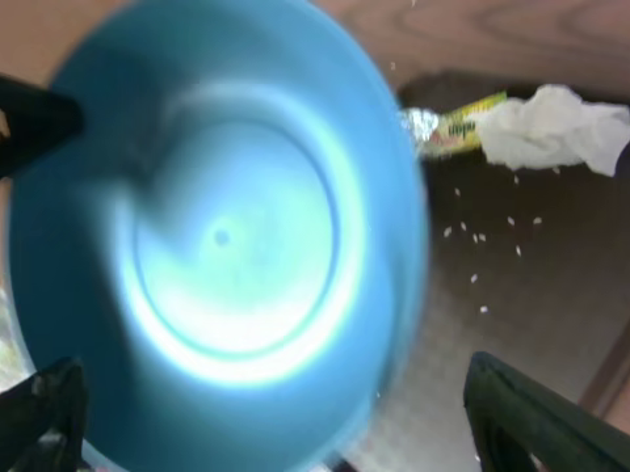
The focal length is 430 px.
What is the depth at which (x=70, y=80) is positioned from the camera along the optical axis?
19.3 centimetres

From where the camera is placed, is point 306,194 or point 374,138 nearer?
point 374,138

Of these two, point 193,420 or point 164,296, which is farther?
point 164,296

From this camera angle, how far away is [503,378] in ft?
0.261

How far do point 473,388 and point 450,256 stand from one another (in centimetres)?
33.5

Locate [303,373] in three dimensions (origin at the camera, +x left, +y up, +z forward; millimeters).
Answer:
(5, -53, 164)

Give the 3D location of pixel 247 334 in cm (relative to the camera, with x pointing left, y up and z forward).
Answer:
(2.9, -4.2, 18.0)

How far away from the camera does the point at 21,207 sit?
198 millimetres

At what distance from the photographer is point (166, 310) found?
19.8 cm

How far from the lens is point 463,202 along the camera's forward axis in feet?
1.383

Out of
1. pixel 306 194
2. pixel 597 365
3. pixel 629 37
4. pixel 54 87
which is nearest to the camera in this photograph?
pixel 306 194

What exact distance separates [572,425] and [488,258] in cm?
34.7

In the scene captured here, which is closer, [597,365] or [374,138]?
[374,138]

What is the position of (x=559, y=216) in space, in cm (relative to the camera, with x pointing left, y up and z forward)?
(-20.6, 1.6, 37.6)

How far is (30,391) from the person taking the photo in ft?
0.230

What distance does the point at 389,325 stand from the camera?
0.143 meters

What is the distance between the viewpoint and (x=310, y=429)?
151 millimetres

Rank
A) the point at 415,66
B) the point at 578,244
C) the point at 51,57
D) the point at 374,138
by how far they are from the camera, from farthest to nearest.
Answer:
the point at 51,57 > the point at 415,66 > the point at 578,244 > the point at 374,138

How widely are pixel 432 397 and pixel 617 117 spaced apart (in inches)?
11.05

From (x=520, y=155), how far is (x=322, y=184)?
1.010ft

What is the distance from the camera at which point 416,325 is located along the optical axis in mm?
398

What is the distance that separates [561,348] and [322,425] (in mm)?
268

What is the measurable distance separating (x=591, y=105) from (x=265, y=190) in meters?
0.344
